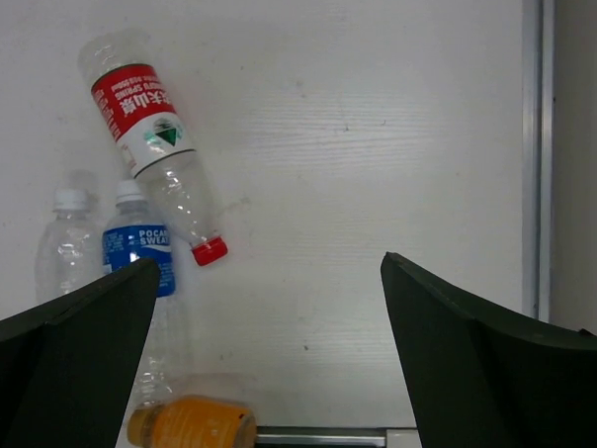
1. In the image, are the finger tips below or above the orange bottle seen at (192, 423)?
above
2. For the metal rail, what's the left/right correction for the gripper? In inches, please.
right: 10.6
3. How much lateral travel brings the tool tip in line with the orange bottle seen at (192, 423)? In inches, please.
left: 3.1
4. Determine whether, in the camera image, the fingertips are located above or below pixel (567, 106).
below
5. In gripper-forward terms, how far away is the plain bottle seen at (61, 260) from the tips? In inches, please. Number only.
5.6
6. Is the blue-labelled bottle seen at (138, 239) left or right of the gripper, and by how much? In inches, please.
left: 4.9
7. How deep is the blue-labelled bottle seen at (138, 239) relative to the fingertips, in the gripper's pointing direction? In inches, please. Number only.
5.1
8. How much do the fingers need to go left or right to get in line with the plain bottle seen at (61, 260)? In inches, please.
left: 8.9
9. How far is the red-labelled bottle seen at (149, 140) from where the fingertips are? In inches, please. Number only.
9.3
